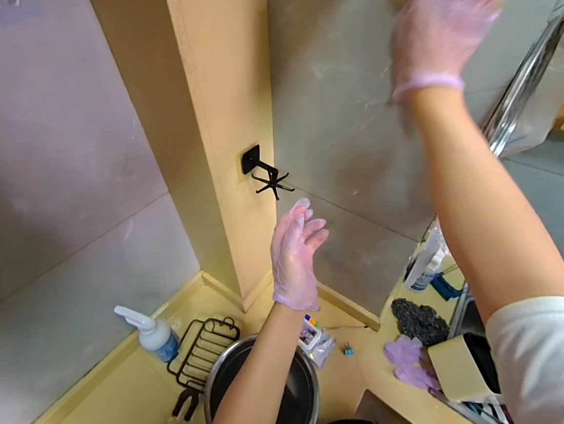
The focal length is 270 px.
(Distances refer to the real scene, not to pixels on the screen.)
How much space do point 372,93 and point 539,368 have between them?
1.171 feet

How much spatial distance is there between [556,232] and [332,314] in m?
0.64

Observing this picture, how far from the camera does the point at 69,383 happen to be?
0.62m

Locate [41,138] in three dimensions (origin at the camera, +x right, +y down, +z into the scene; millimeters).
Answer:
(-344, -105, 392)

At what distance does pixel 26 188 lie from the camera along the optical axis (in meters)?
0.41

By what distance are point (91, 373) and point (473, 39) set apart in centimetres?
93.4

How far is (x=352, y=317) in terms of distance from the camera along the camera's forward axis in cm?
77.2

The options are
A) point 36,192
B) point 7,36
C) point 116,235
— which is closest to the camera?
point 7,36

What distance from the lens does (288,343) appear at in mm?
365

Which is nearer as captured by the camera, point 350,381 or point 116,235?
point 116,235

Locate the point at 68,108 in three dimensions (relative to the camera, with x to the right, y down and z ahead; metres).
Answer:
(-0.313, -0.152, 0.402)

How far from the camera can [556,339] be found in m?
0.21

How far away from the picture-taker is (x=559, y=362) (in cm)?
20.3

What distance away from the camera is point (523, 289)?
25.7cm

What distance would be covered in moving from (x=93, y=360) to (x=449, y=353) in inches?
32.98

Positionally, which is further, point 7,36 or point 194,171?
point 194,171

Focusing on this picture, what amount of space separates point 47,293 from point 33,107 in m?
0.34

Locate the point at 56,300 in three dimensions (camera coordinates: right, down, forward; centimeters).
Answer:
(-43.7, 17.1, 53.2)

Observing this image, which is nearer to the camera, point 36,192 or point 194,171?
point 36,192

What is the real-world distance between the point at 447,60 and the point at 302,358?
627mm

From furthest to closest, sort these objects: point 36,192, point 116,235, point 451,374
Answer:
1. point 451,374
2. point 116,235
3. point 36,192

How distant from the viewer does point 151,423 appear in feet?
2.07

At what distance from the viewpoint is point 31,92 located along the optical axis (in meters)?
0.36
